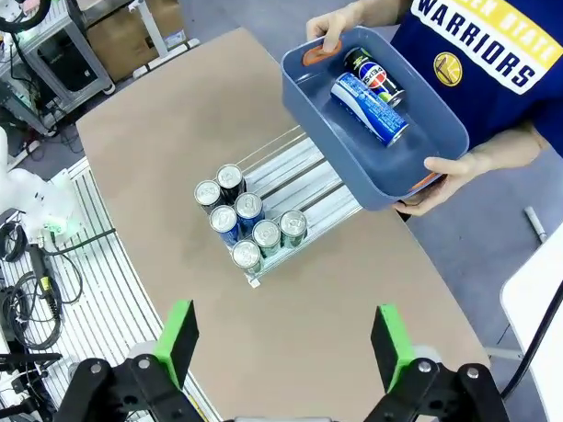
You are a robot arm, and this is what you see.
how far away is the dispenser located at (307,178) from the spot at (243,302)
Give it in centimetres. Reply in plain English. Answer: Somewhere around 31.8 cm.
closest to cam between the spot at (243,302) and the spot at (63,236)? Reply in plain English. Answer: The spot at (243,302) sits closer.
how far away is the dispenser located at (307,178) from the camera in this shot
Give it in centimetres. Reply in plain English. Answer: 77.4 cm or so.
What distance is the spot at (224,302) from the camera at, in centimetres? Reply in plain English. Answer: 70.3 cm.
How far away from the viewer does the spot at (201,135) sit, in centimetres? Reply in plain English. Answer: It's roughly 81.8 cm from the lens.
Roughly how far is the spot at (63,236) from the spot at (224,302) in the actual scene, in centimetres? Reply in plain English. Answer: About 59.2 cm apart.
